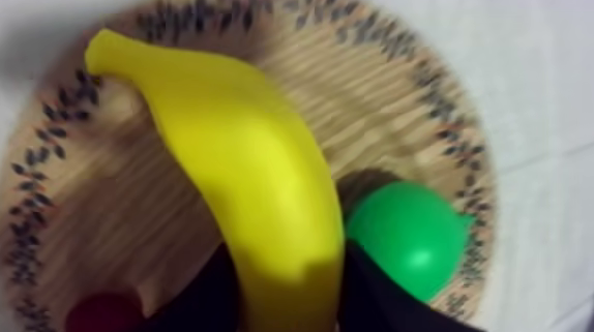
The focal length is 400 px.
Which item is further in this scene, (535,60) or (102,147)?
(535,60)

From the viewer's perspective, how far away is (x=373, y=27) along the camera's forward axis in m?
0.224

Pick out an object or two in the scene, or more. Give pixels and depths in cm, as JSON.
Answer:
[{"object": "banana", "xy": [254, 198], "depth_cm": 10.1}, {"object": "board", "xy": [89, 218], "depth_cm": 19.9}]

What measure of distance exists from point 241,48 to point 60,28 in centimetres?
10.5

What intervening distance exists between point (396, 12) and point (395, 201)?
4.68 inches

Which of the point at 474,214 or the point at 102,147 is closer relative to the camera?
the point at 102,147

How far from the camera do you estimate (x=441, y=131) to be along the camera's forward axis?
0.784 feet

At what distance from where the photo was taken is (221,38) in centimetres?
20.2

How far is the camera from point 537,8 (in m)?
0.265

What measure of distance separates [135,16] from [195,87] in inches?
4.53

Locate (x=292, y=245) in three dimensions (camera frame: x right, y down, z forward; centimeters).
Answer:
(-0.1, 2.1, 10.4)

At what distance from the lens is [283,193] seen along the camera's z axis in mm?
101

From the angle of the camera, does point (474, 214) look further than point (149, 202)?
Yes

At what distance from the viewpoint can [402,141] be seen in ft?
0.778

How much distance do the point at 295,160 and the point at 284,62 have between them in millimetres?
124

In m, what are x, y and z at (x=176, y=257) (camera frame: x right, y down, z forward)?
(-0.068, 0.052, 0.217)

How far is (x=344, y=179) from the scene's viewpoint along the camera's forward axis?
23.5cm

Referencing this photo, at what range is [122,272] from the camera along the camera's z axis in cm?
20.9
